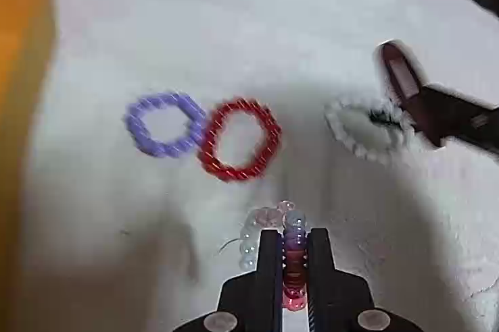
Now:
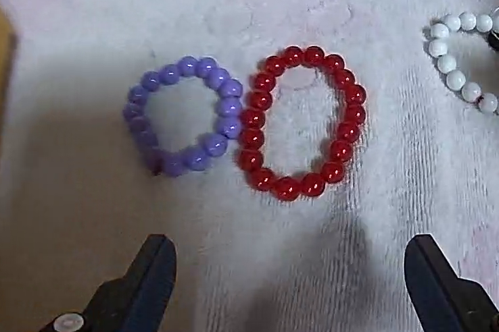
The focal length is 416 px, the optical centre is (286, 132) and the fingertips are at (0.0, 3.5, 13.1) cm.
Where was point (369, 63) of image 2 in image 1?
[286, 116]
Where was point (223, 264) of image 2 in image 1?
[182, 212]
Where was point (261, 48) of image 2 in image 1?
[219, 96]
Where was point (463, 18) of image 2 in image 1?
[352, 99]
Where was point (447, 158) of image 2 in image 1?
[328, 176]
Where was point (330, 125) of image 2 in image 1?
[257, 146]
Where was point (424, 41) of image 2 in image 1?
[323, 109]
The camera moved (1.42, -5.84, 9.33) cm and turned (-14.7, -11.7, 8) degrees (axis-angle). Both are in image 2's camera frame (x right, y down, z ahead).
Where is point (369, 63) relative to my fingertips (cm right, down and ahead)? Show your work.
Same point in image 1: (286, 116)
Lens distortion: small
With the camera's turn undone = (286, 116) rotated by (14.7, 11.7, -8) degrees = (364, -2)
Parallax in y = -2 - 63 = -65 px
Pixels from centre = -2 - 132 = -134 px
Depth = (focal length * move down - pixels from centre * move ahead) / parallax = (416 * (-5.84) - (-134) * 9.33) / (-65) = (-2429.44 - (-1250.22)) / (-65) = -1179.22 / (-65) = 18.1 cm
Right of the camera = (x - centre x) * depth / focal length = (369 - 286) * 18.1 / 416 = 3.6 cm
Down from the camera = (y - centre y) * depth / focal length = (63 - 132) * 18.1 / 416 = -3.0 cm
Offset = (right, down, depth) - fingertips = (3.6, -3.0, 18.1) - (0.0, 3.5, 13.1) = (3.6, -6.5, 5.0) cm
If I closed now, would that point be between the fingertips? no
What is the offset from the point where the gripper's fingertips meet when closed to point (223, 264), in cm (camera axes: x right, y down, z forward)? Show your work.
Same point in image 1: (182, 212)
Lens distortion: small
With the camera's turn undone = (182, 212) rotated by (14.7, 11.7, -8) degrees = (274, 111)
Parallax in y = 111 - 264 = -153 px
Pixels from centre = 111 - 132 = -21 px
Depth = (focal length * move down - pixels from centre * move ahead) / parallax = (416 * (-5.84) - (-21) * 9.33) / (-153) = (-2429.44 - (-195.93)) / (-153) = -2233.51 / (-153) = 14.6 cm
Right of the camera ≈ -2.3 cm
Down from the camera ≈ 4.9 cm
Offset = (right, down, depth) - fingertips = (-2.3, 4.9, 14.6) - (0.0, 3.5, 13.1) = (-2.3, 1.4, 1.5) cm
If I closed now, would that point be between the fingertips? maybe
